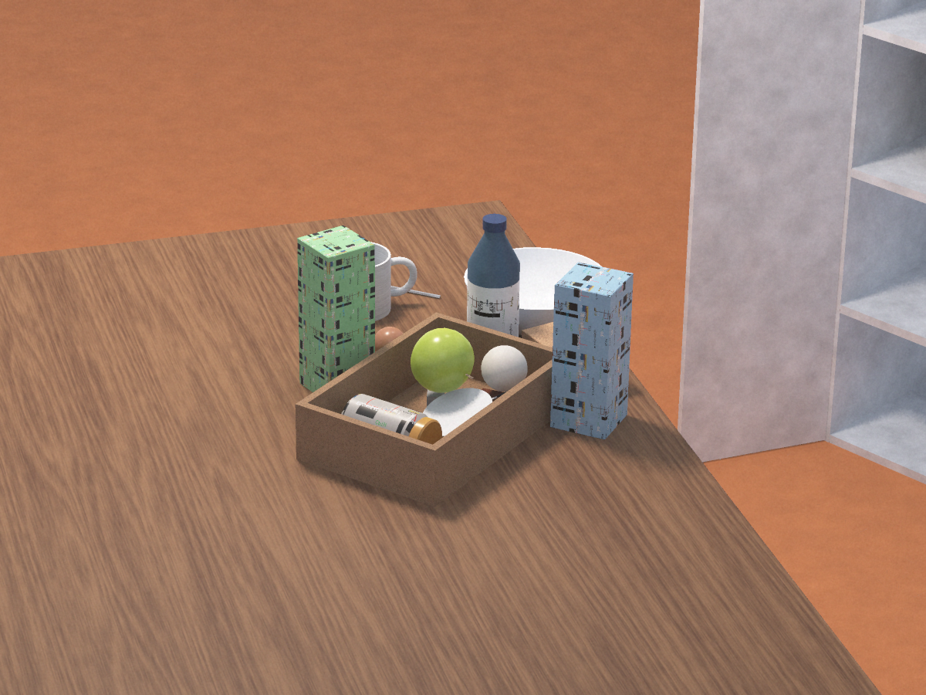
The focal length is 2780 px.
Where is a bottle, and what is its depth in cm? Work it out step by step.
Location: (494, 279)
Edges: (492, 329), (495, 214)
Size in pixels = √((495 − 492)² + (329 − 214)²) = 115 px
Physical size ≈ 14.7 cm
Distance from the camera = focal length × physical size / size in pixels = 2780 × 14.7 / 115 = 355.4 cm
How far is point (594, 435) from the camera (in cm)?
339.4
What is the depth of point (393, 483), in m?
3.265
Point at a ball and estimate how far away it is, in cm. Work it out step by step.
Location: (504, 367)
Edges: (484, 380), (521, 354)
Size in pixels = √((521 − 484)² + (380 − 354)²) = 45 px
Physical size ≈ 5.5 cm
Distance from the camera = focal length × physical size / size in pixels = 2780 × 5.5 / 45 = 339.8 cm
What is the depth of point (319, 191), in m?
5.666
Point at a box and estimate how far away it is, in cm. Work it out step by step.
Location: (334, 303)
Edges: (335, 227), (338, 375)
Size in pixels = √((338 − 335)² + (375 − 227)²) = 148 px
Physical size ≈ 18.3 cm
Distance from the camera = focal length × physical size / size in pixels = 2780 × 18.3 / 148 = 343.7 cm
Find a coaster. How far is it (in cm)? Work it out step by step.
Location: (457, 407)
Edges: (436, 419), (479, 389)
Size in pixels = √((479 − 436)² + (419 − 389)²) = 52 px
Physical size ≈ 6.6 cm
Distance from the camera = focal length × physical size / size in pixels = 2780 × 6.6 / 52 = 352.8 cm
